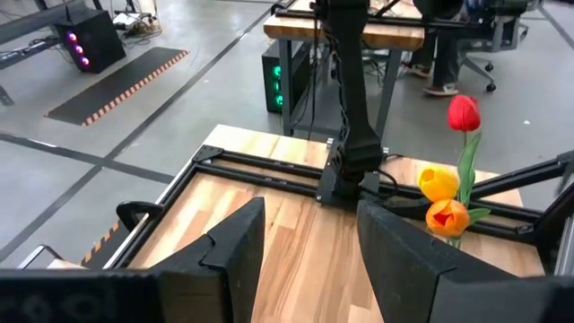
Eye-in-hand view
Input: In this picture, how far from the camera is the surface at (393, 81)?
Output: 156.2 centimetres
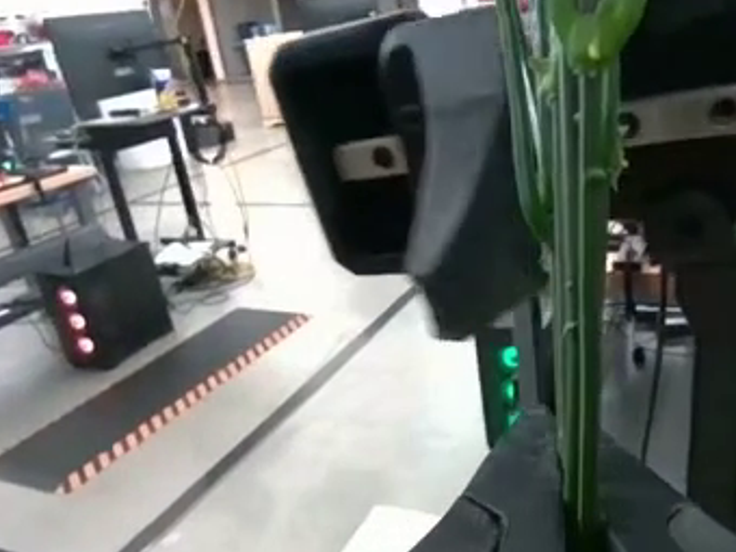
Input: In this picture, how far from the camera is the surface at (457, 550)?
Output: 6.2 centimetres
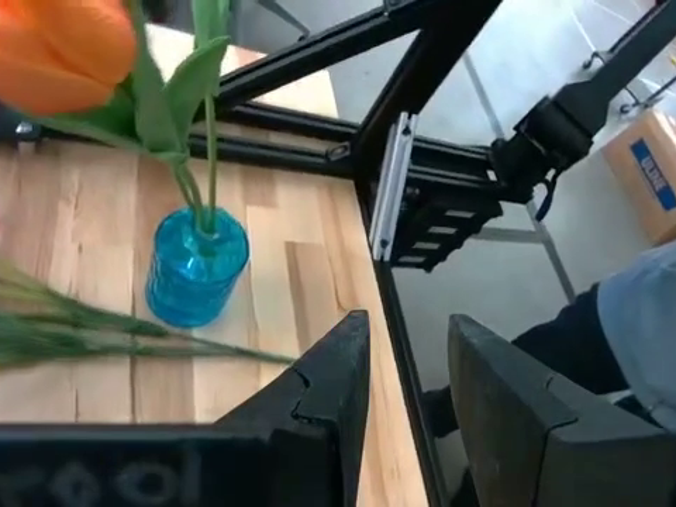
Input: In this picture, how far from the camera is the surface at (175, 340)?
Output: 36.7 centimetres
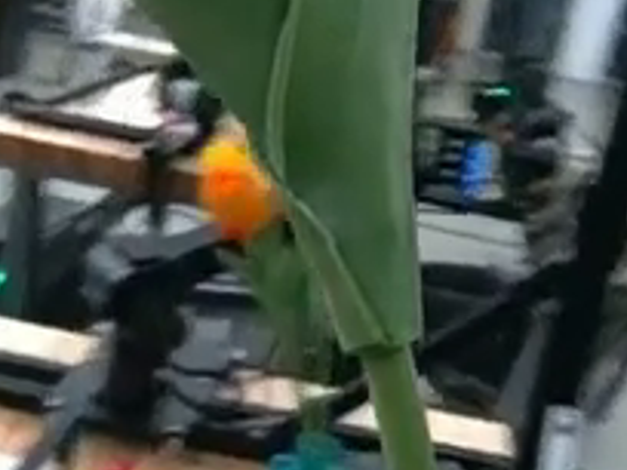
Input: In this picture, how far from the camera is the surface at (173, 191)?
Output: 188.8 centimetres
